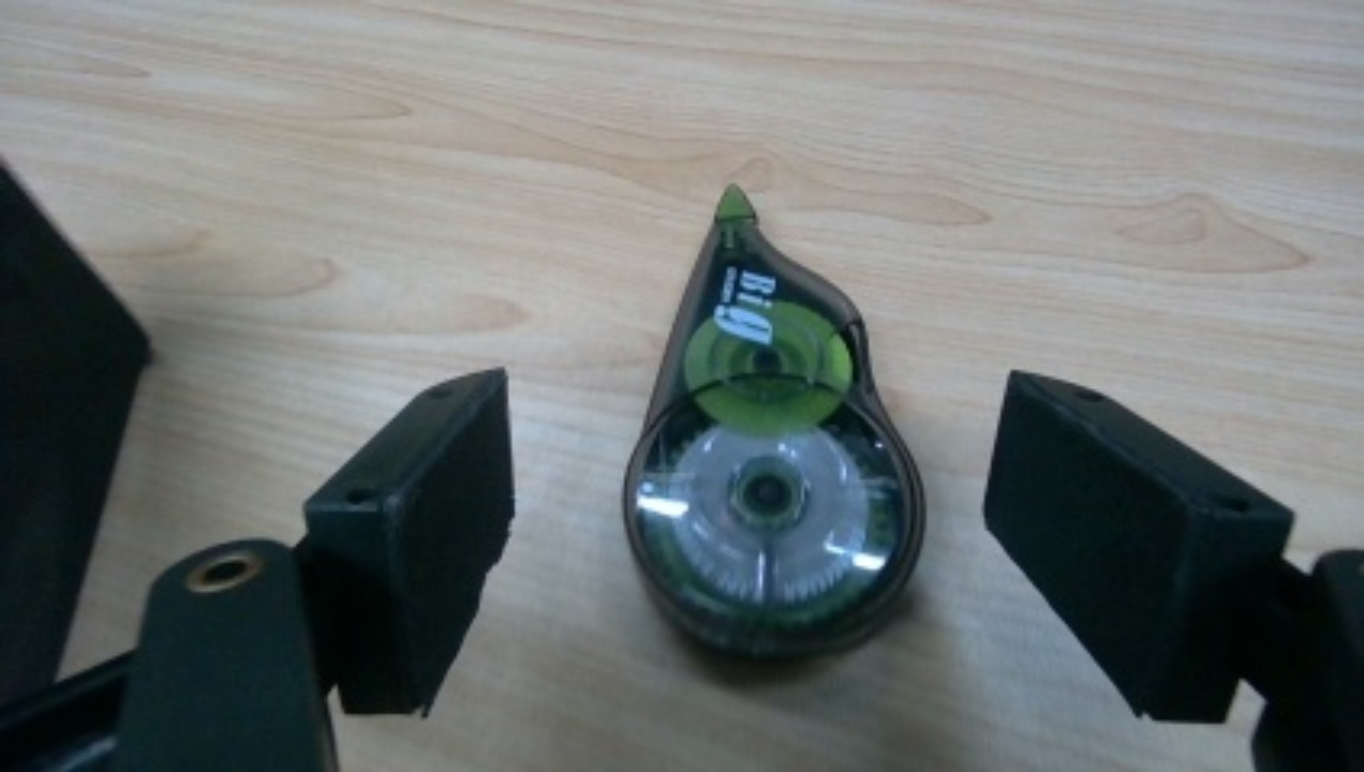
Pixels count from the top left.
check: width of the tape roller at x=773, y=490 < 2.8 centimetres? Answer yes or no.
No
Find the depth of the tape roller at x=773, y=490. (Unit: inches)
4.5 inches
